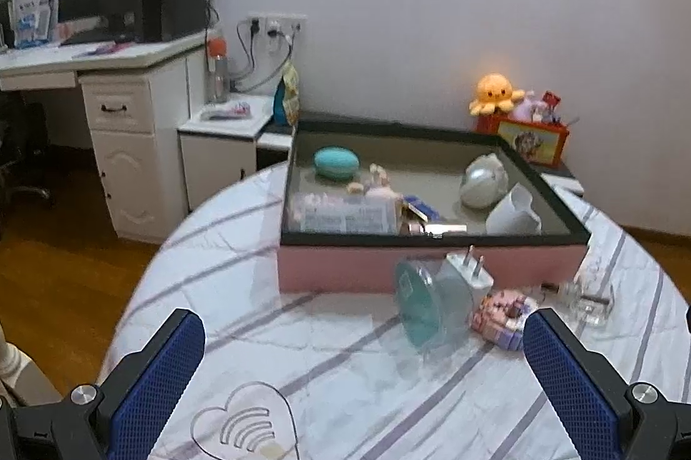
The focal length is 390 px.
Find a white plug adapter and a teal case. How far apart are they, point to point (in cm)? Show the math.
White plug adapter: pixel (468, 269), depth ≈ 27.5 cm
Teal case: pixel (336, 162), depth ≈ 43.4 cm
Offset in the image plane ≈ 14.3 cm
Depth offset = 43.4 − 27.5 = 15.9 cm
Total distance = √(offset in the image plane² + depth offset²) = √(14.3² + 15.9²) = 21.4 cm
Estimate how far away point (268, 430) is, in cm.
19.2
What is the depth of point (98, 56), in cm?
96.5
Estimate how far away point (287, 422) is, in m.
0.198
